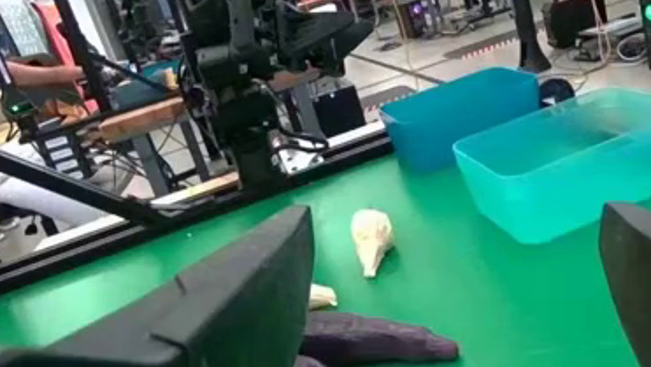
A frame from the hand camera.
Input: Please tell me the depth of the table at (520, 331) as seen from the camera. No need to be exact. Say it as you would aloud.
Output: Three hundred sixty-seven millimetres.
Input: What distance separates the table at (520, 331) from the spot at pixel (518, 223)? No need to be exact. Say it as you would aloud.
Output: One hundred twelve millimetres.
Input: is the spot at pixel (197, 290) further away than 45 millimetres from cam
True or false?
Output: True.
